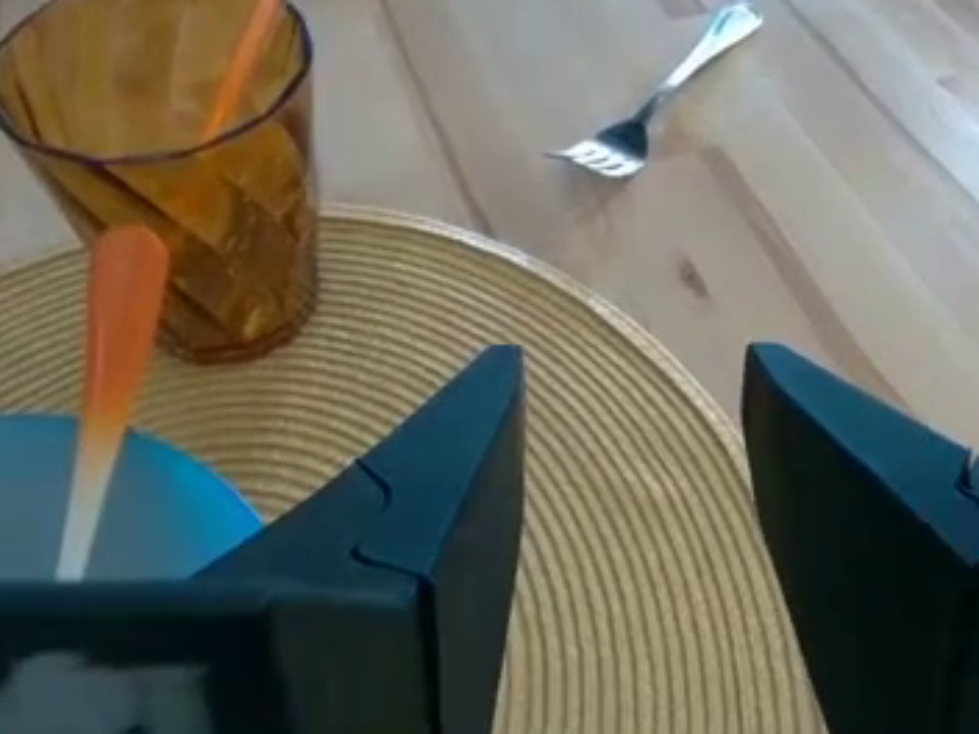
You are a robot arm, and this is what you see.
1. Coming at the amber cup from the side opposite the gripper: is that from the left or right in the image?
Left
2. Taking x to grow rightward, would the offset dx = x_centre - x_object for the amber cup be negative or positive?
Positive
